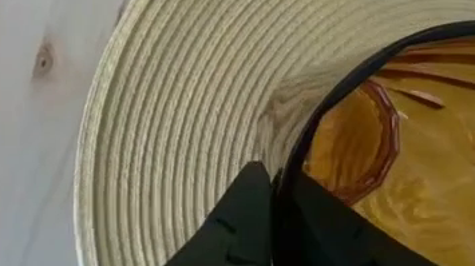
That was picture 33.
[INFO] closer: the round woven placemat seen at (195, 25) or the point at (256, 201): The point at (256, 201)
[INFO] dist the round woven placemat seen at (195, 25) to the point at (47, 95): 3 in
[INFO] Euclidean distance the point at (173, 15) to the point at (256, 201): 5 in
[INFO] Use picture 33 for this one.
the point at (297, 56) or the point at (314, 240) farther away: The point at (297, 56)
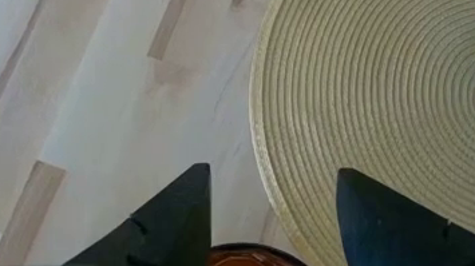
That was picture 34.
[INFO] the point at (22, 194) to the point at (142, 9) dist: 6 in
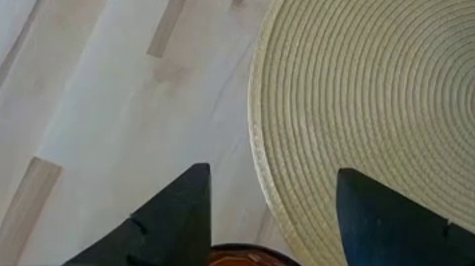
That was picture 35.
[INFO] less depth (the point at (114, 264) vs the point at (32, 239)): The point at (114, 264)
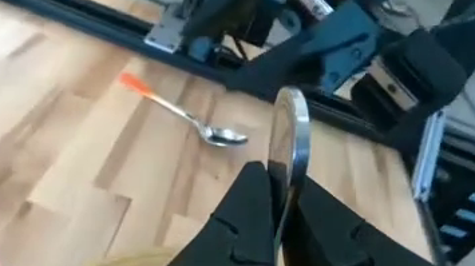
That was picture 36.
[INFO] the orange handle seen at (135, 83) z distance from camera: 23 in
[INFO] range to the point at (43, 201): 16 in
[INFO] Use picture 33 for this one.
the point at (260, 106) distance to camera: 8 in
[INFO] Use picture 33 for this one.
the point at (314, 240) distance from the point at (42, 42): 7 in
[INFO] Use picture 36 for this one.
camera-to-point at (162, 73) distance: 25 in
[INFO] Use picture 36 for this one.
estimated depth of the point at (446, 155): 27 in
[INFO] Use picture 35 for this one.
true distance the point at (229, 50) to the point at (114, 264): 10 in
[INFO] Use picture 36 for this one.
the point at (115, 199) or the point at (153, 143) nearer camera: The point at (115, 199)
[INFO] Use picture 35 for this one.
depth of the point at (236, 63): 12 in
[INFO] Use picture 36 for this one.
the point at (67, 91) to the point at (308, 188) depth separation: 17 in
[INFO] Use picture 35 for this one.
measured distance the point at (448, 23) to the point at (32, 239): 13 in
